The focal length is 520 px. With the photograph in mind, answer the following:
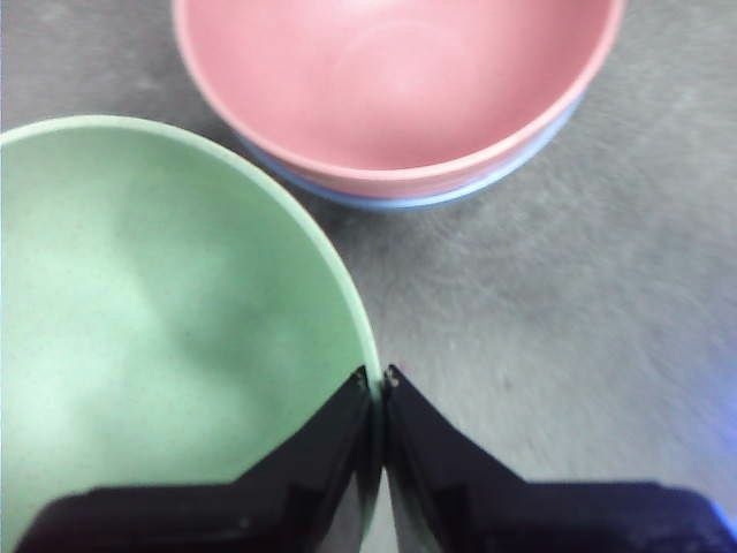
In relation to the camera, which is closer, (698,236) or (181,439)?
(181,439)

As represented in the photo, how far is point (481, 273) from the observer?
0.842 feet

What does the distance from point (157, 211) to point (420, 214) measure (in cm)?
13.9

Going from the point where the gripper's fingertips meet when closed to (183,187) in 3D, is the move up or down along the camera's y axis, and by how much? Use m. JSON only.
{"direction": "up", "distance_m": 0.052}

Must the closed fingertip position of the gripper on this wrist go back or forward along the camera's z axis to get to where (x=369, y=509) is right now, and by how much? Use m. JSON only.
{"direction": "back", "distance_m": 0.018}

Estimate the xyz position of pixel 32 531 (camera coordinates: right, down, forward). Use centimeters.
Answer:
(-3.5, 2.6, 5.3)

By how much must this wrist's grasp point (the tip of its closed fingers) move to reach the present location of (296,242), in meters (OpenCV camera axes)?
(-0.022, -0.036, 0.011)

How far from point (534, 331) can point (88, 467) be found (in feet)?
0.622

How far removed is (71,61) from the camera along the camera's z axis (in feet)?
0.995

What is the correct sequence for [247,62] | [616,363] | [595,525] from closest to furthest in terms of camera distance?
[595,525], [247,62], [616,363]

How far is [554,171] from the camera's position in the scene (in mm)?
260

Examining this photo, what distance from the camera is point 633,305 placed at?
24.6cm

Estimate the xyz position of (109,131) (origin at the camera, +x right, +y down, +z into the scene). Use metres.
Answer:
(-0.066, -0.036, 0.130)

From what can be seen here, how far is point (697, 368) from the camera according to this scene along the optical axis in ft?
0.783

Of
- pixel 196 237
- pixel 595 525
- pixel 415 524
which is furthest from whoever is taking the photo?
pixel 196 237

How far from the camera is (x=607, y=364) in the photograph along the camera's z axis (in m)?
0.243

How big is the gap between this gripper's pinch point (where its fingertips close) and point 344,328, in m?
0.020

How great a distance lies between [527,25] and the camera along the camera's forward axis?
230 mm

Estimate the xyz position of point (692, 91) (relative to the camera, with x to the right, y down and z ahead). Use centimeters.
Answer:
(15.5, -9.1, 25.8)

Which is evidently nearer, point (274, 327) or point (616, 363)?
point (274, 327)

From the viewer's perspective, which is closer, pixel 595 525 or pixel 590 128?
pixel 595 525

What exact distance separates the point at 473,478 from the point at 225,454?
4.59 inches

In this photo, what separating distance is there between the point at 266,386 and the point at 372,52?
0.597 ft

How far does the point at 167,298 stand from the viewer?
0.175 m

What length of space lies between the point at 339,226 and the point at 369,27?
0.103 metres

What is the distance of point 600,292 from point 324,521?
20.9 centimetres

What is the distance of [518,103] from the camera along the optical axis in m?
0.224
